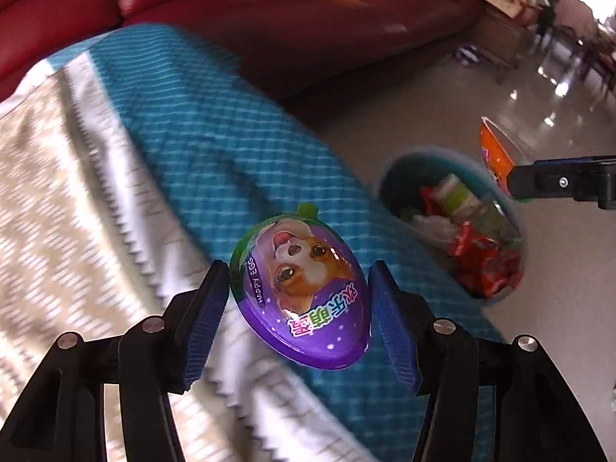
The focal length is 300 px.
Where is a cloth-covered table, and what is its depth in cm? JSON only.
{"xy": [59, 218], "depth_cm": 21.1}
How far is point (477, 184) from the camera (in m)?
0.388
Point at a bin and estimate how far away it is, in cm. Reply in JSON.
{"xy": [392, 181], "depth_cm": 38.4}
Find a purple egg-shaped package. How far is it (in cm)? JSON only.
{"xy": [301, 292], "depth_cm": 9.8}
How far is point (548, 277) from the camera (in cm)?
72.6
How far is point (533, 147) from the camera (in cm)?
114.9
